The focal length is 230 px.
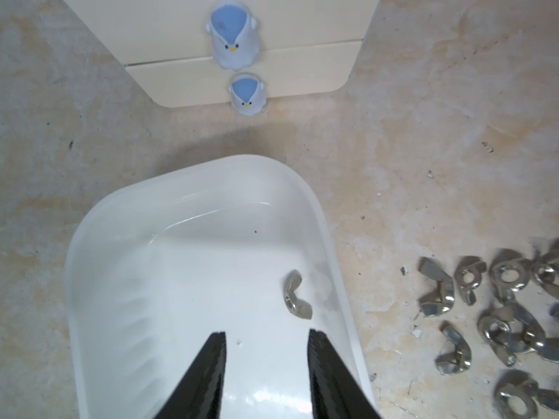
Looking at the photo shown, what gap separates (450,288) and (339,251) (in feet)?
0.299

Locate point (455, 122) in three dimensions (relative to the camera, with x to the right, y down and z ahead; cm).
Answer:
(15.2, -7.1, 20.8)

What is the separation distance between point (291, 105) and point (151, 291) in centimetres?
19.5

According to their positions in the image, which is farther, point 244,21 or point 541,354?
point 541,354

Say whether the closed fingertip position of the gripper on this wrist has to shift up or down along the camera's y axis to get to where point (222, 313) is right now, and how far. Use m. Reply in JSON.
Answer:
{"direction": "down", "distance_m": 0.030}

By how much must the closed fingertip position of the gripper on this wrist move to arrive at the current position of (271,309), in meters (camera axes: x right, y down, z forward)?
(-0.004, 0.026, 0.097)

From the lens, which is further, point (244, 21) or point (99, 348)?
point (99, 348)

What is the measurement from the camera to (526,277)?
179mm

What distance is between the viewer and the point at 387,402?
0.184 meters

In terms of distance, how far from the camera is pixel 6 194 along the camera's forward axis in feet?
0.705

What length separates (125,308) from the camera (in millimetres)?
175

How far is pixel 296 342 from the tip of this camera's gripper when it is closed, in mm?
107

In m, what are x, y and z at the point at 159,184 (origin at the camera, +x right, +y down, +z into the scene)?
(-0.074, -0.014, 0.142)

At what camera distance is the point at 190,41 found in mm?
148

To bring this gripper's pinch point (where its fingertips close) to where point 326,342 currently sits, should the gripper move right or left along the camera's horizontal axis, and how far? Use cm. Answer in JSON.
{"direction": "right", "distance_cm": 1.9}

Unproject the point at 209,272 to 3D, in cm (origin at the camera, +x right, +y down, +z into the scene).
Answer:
(-6.0, 5.0, 19.8)

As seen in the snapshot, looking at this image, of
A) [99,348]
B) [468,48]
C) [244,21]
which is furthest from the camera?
[468,48]

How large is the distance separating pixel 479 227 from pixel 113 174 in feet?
1.054

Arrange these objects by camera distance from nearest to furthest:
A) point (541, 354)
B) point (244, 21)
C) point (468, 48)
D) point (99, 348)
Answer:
point (244, 21) < point (99, 348) < point (541, 354) < point (468, 48)

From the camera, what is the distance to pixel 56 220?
8.28 inches

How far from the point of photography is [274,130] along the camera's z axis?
213 millimetres

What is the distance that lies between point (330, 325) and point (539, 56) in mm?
283

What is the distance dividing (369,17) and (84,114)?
257 millimetres

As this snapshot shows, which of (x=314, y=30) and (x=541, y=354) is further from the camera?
(x=541, y=354)

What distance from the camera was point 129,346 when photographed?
173 millimetres

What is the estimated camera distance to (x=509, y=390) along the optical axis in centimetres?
17.7

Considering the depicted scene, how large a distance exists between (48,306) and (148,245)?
0.340 ft
